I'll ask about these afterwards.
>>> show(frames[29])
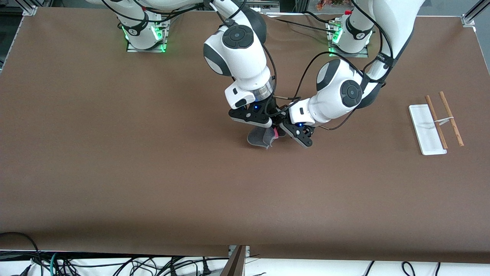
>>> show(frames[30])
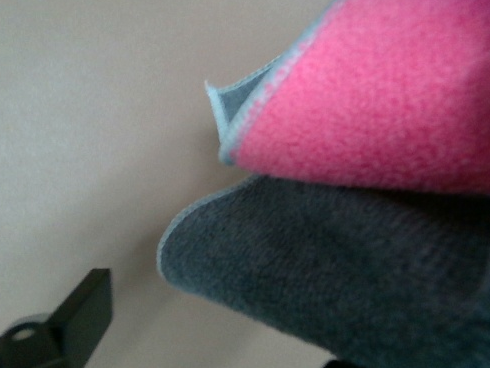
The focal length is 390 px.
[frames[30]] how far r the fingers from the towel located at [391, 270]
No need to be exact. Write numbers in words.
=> Four inches.
